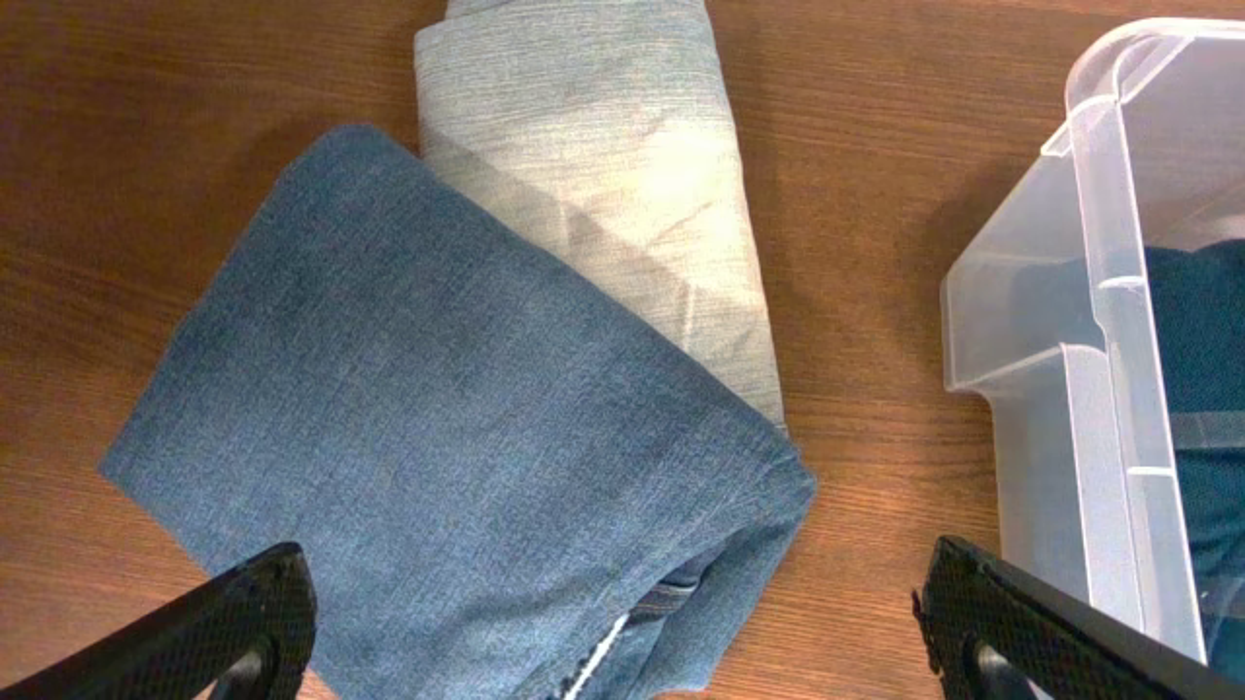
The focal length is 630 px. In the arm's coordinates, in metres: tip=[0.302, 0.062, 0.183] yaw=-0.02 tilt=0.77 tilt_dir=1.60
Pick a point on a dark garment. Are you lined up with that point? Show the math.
Dark garment: at (1195, 279)
Spot straight below the gripper: (637, 564)
Error right in the image ≈ 0.213 m
Error up in the image ≈ 0.104 m
Image right, in the arm's axes = (cos(yaw), sin(yaw)) = (cos(-0.02), sin(-0.02)) = (1.000, -0.020)
Image up, in the arm's axes = (-sin(yaw), cos(yaw)) = (0.020, 1.000)
Move = error right * image right + error up * image up = 0.213 * (1.000, -0.020) + 0.104 * (0.020, 1.000) = (0.215, 0.100) m
New position = tip + move = (0.302, 0.062) + (0.215, 0.100) = (0.517, 0.162) m
Length of the move = sqrt(0.215^2 + 0.100^2) = 0.237 m
Lined up (within 0.02 m)? 0.237 >= 0.02, so no
